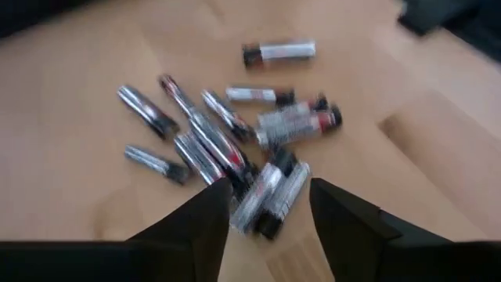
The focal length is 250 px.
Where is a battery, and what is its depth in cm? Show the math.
Position in the image: (261, 53)
Edges: (243, 56), (314, 51)
Apparent size = √((314 − 243)² + (56 − 51)²) = 71 px
Physical size ≈ 5.0 cm
Depth = focal length × physical size ÷ apparent size = 250 × 5.0 ÷ 71 = 17.6 cm
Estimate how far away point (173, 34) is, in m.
0.212
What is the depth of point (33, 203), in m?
0.153
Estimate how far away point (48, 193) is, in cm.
15.4
